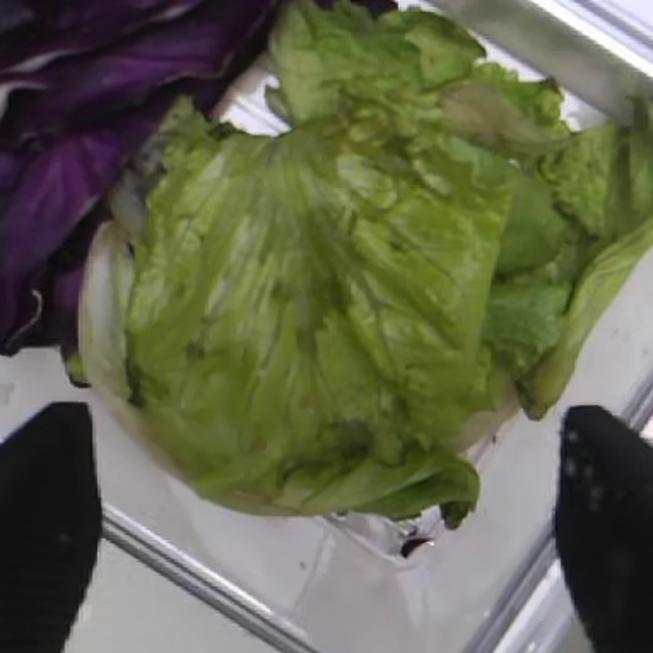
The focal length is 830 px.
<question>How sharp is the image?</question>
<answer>The image is a bit soft and lacks fine detail.</answer>
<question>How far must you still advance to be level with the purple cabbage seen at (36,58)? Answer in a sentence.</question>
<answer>The forward offset of the purple cabbage seen at (36,58) from the gripper's fingertips along the approach axis is 8.0 cm.</answer>
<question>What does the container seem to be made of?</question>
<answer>It seems to be made of clear plastic.</answer>
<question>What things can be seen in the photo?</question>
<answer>A head of green lettuce, some purple cabbage, a see-through container and two dark gripper fingers are in view.</answer>
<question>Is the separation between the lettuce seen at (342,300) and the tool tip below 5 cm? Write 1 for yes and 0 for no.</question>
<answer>0</answer>
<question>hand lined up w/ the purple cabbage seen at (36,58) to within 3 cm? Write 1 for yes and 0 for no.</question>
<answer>0</answer>
